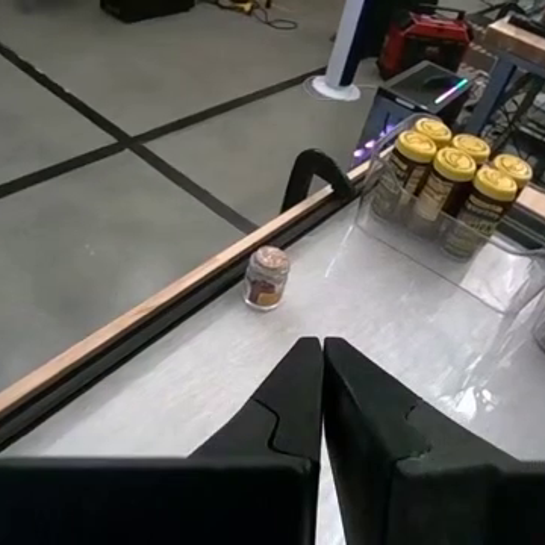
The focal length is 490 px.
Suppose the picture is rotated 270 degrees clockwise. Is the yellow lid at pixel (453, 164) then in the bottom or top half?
top
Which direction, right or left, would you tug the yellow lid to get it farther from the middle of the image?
right
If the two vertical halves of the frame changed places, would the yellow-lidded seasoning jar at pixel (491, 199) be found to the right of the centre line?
no
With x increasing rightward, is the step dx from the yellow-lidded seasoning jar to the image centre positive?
no
